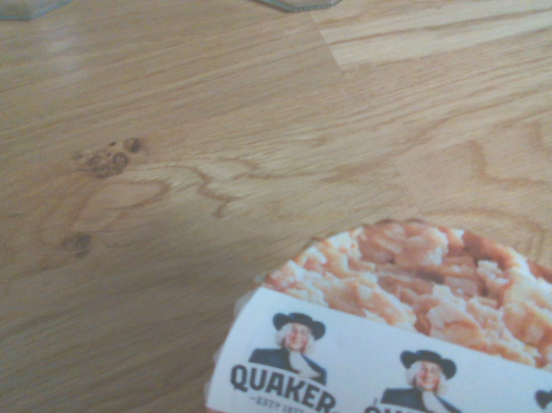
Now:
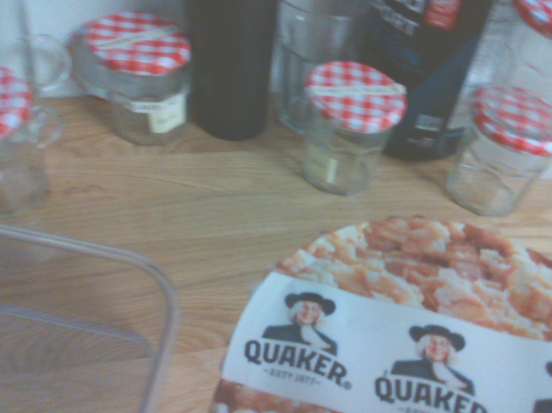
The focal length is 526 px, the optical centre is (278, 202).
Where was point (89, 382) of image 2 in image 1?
out of view
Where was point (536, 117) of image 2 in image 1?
out of view
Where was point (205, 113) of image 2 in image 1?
out of view
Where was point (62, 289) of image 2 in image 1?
out of view
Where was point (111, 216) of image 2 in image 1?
out of view
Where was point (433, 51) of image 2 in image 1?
out of view
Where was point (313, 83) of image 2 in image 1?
out of view
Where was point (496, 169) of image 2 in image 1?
out of view
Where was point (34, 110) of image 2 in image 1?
out of view
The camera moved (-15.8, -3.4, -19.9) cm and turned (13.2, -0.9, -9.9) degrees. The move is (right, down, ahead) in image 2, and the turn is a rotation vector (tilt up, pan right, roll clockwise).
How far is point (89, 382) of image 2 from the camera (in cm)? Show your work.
Match in image 1: out of view, so can't triangulate
Estimated depth ≈ 34.7 cm
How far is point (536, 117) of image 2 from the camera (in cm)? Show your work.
Match in image 1: out of view, so can't triangulate
Estimated depth ≈ 41.9 cm
